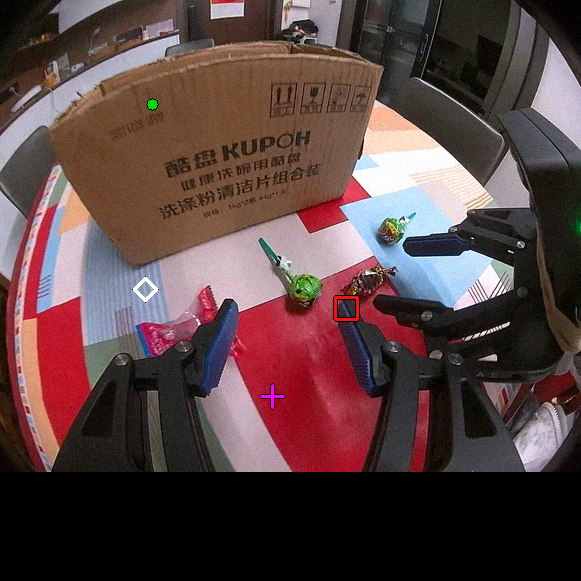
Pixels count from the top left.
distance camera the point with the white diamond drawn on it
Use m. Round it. The z-distance from the camera to the point with the white diamond drawn on it is 0.17 meters.
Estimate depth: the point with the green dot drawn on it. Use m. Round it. From the look of it, the point with the green dot drawn on it is 0.08 meters from the camera.
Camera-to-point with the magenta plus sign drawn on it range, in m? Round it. Relative to the camera, the point with the magenta plus sign drawn on it sits at a depth of 0.13 meters.
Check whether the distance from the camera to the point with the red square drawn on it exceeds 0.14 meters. no
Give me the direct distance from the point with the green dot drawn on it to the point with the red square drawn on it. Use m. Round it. The distance separating the point with the green dot drawn on it and the point with the red square drawn on it is roughly 0.15 meters.
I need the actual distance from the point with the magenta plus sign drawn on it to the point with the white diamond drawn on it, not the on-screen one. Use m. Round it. The Euclidean distance from the point with the magenta plus sign drawn on it to the point with the white diamond drawn on it measures 0.14 meters.
